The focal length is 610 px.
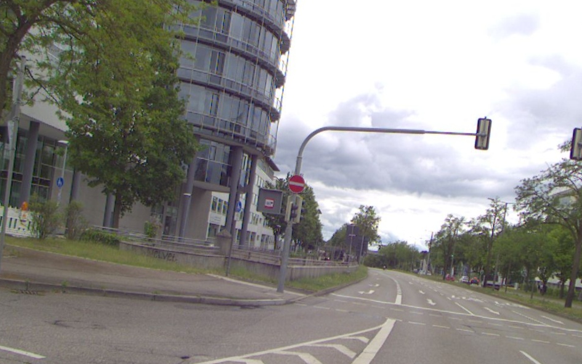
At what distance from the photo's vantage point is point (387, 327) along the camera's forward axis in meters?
14.3

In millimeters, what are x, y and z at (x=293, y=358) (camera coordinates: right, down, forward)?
(31, 2372, 8316)

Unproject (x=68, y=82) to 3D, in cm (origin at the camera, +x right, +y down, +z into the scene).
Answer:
(-688, -288, 1969)

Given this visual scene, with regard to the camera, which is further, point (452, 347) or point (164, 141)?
point (164, 141)

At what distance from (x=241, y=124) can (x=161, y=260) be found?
35212 millimetres

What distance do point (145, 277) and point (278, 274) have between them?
939 cm

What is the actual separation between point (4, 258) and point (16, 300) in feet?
16.0

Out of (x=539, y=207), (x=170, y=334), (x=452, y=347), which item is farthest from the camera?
(x=539, y=207)

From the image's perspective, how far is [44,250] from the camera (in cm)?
1833

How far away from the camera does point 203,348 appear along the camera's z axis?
8197 mm

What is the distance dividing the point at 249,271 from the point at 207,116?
32221 millimetres

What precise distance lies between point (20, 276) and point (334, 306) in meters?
9.37

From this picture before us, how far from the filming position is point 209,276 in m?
20.5

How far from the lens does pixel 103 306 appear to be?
11.1 metres

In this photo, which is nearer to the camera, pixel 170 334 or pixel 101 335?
pixel 101 335

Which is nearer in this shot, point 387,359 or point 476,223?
point 387,359

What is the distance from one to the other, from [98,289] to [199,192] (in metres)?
54.2

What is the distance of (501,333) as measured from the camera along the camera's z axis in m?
17.1

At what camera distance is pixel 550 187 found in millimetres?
41063

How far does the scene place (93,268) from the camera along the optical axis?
52.6 ft

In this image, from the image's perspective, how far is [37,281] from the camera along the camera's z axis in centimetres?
1218

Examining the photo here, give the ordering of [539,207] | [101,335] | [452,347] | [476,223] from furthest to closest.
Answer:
[476,223] > [539,207] > [452,347] > [101,335]

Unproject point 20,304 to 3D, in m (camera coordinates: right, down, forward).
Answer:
(-4.40, 1.92, 9.91)
